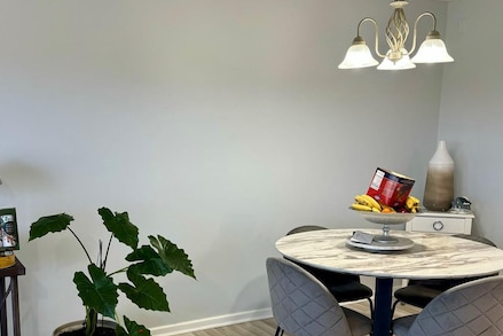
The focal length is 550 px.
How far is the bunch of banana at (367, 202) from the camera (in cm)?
271.1
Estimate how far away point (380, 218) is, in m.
2.66
